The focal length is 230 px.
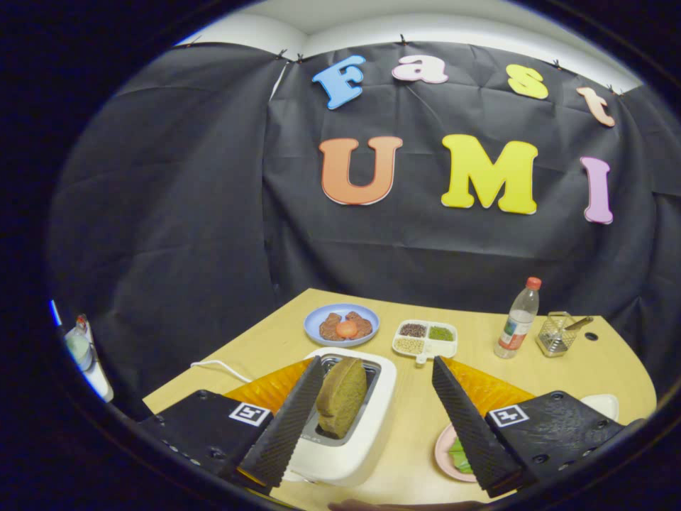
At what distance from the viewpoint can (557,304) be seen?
58.9cm

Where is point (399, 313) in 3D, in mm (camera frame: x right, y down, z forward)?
(172, 202, 657)

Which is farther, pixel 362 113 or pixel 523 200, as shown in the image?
pixel 362 113

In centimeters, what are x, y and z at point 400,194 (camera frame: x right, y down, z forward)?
(20.4, -25.1, 76.2)

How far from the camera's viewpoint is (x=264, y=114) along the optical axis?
78.1 centimetres

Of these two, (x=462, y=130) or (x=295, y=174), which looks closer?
(x=462, y=130)

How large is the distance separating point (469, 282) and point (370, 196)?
0.512 m

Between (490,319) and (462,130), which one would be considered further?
(462,130)

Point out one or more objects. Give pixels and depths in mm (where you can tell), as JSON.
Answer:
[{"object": "leafy greens", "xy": [460, 455]}, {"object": "toaster", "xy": [357, 428], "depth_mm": 152}]

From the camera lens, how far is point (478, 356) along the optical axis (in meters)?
0.418

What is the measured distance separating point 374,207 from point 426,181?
218mm

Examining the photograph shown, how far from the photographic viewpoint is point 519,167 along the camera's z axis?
0.566 metres

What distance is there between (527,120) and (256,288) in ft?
4.437

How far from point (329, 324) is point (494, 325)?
48.3 centimetres

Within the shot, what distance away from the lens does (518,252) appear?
2.091 ft

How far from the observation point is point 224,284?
78.1 cm

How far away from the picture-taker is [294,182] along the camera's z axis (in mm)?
858

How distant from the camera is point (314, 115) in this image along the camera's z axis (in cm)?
80.9
